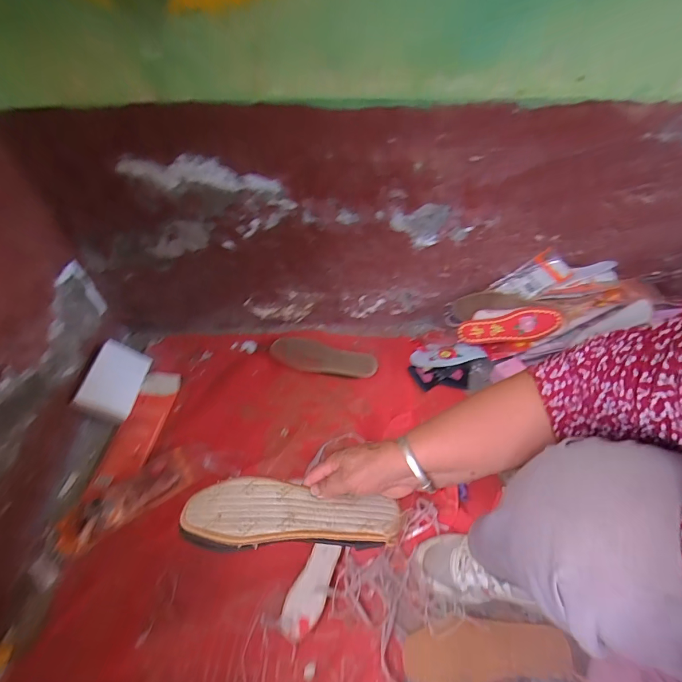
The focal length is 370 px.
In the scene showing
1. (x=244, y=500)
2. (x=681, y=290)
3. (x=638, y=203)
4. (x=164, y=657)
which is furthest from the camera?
(x=681, y=290)

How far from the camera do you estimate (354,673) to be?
0.529 meters

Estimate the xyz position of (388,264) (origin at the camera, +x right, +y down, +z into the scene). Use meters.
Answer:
(0.108, -0.173, 0.829)

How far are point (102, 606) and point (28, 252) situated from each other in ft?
1.977

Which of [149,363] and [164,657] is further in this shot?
[149,363]

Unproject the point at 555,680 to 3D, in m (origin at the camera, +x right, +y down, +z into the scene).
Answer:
(0.304, 0.482, 0.520)

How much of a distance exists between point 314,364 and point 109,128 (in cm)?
58.4

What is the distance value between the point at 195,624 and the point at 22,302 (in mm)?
595

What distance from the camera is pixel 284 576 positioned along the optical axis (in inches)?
23.57

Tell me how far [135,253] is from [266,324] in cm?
33.9

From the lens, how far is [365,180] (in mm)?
697

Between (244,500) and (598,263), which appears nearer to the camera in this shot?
(244,500)

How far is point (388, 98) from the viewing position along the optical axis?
603mm

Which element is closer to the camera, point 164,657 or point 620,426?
point 620,426

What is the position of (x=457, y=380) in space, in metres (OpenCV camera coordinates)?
(0.268, 0.091, 0.846)

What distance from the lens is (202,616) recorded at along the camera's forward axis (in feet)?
1.828

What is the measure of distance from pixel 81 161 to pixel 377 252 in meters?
0.573

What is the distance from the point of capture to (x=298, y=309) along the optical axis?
0.921 meters

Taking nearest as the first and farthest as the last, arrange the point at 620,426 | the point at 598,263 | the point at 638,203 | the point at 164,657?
the point at 620,426, the point at 164,657, the point at 638,203, the point at 598,263

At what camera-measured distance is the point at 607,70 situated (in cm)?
60.3

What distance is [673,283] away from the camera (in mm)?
933

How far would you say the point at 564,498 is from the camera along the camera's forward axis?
0.245 m

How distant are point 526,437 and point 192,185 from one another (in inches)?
26.53
